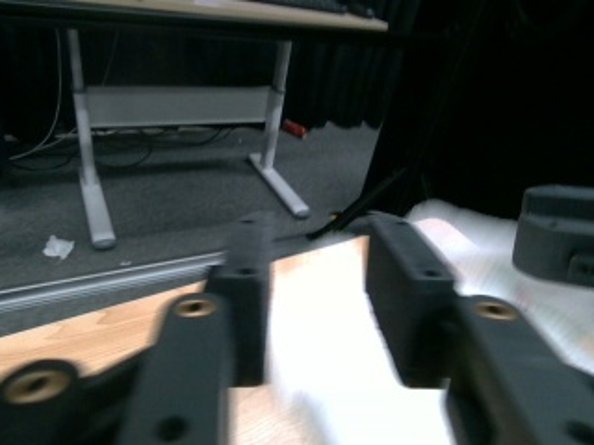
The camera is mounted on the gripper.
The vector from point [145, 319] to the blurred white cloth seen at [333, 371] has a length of 0.6ft.
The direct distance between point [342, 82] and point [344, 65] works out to 0.3ft.
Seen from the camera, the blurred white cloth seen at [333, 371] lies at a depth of 1.2ft.
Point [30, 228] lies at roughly 4.2ft from the camera.
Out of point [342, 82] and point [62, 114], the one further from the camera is point [342, 82].
